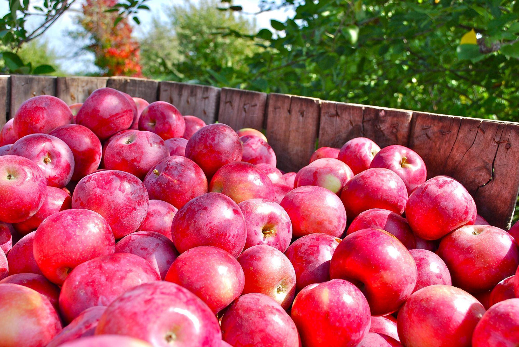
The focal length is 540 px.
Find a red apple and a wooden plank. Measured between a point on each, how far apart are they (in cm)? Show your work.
Red apple: at (102, 282), depth ≈ 42.1 cm
Wooden plank: at (292, 129), depth ≈ 82.4 cm
Difference across the image ≈ 23.0 cm
Depth difference = 82.4 − 42.1 = 40.3 cm
Total distance = √(difference across the image² + depth difference²) = √(23.0² + 40.3²) = 46.4 cm
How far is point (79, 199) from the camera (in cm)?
52.2
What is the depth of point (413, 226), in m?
0.558
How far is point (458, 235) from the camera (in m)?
0.534
